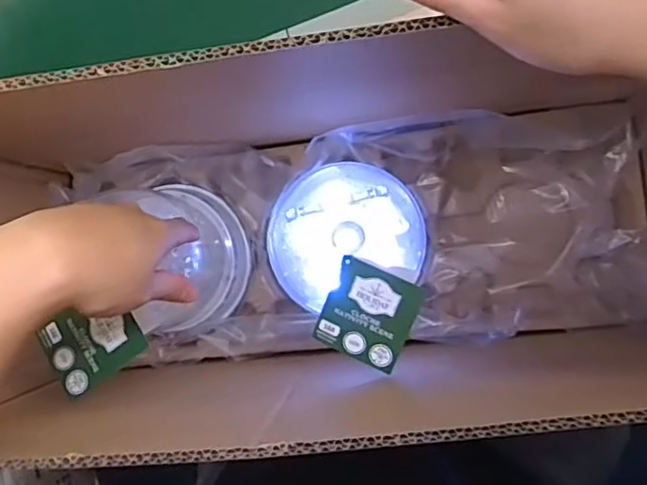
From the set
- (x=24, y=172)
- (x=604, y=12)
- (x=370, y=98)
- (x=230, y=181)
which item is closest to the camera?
(x=604, y=12)

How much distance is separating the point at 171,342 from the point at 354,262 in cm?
26.3

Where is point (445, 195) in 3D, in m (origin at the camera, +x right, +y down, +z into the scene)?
(0.116, -0.046, 0.610)

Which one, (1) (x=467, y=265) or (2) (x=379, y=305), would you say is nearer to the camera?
(2) (x=379, y=305)

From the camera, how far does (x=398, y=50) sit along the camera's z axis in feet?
2.187

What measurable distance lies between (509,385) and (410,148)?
26.7 cm

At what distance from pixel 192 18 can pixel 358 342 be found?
19.49 inches

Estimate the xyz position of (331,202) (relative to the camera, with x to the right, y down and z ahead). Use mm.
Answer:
(7, -37, 584)

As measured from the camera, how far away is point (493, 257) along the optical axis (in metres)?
0.623

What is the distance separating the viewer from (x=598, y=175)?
0.598 meters

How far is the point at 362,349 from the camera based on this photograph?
46.3 centimetres

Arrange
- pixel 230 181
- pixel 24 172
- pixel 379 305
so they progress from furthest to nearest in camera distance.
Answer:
1. pixel 230 181
2. pixel 24 172
3. pixel 379 305

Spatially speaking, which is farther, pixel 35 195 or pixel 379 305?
pixel 35 195

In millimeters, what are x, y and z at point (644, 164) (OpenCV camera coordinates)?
(285, -69, 574)

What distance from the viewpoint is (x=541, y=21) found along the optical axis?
27.8 cm

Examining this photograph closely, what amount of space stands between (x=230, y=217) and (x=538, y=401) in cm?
34.2

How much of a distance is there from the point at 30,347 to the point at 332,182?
0.956ft

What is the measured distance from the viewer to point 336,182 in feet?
1.927

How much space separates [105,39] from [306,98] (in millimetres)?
266

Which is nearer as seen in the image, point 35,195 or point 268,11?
point 35,195

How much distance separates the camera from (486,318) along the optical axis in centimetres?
58.9

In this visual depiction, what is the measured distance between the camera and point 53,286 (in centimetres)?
30.5

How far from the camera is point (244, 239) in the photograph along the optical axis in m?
0.631
